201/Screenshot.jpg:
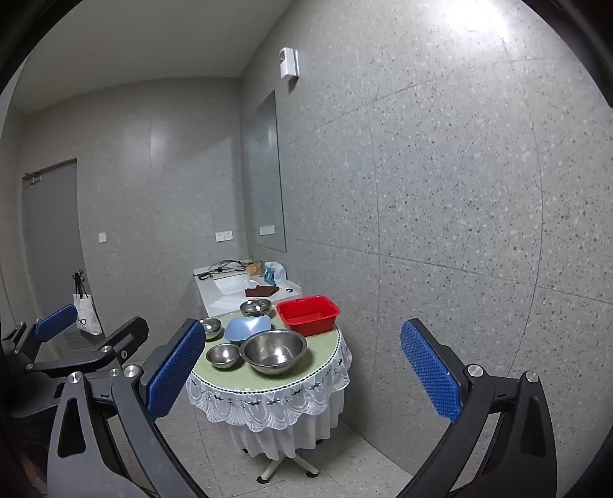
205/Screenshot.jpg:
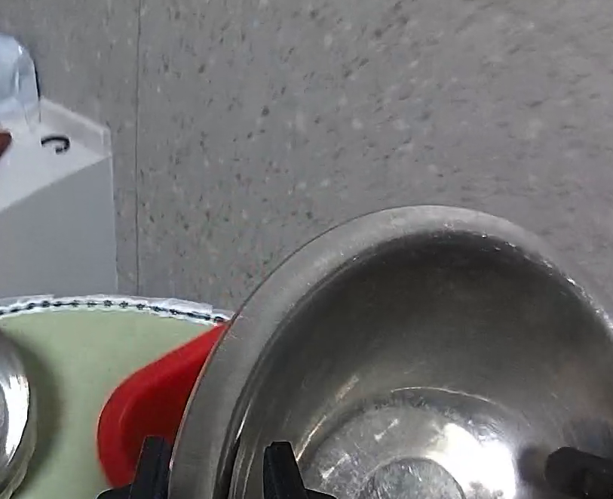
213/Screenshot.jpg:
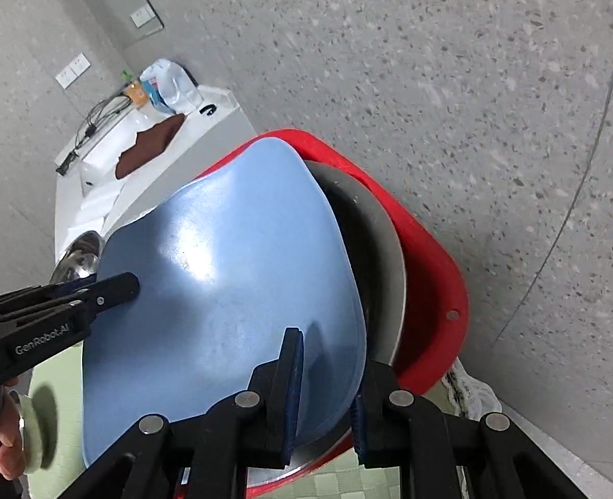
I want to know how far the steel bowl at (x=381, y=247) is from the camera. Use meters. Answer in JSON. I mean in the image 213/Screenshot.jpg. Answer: {"result_m": 0.14}
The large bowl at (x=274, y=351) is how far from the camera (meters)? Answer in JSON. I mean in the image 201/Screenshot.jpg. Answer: {"result_m": 0.70}
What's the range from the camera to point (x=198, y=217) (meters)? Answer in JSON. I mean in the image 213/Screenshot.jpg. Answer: {"result_m": 0.19}
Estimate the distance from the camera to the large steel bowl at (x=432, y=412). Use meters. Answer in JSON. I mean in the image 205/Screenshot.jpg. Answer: {"result_m": 0.17}
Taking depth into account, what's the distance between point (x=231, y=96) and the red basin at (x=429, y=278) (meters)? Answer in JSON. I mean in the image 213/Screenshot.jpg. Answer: {"result_m": 0.63}
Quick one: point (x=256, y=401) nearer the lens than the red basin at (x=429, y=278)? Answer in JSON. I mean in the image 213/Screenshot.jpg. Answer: {"result": true}
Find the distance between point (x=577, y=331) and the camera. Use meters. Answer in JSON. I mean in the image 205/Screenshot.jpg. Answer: {"result_m": 0.16}
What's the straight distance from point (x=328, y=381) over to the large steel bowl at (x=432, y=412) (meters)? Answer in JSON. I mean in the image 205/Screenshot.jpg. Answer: {"result_m": 0.05}
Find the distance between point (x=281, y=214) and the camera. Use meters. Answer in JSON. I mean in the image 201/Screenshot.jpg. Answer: {"result_m": 1.55}
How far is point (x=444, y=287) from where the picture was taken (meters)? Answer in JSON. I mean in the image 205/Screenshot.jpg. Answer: {"result_m": 0.15}
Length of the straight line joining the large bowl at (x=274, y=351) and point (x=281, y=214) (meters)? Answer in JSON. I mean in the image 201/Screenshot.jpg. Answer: {"result_m": 1.03}
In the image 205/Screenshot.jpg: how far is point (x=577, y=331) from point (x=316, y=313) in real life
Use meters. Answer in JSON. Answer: {"result_m": 0.11}
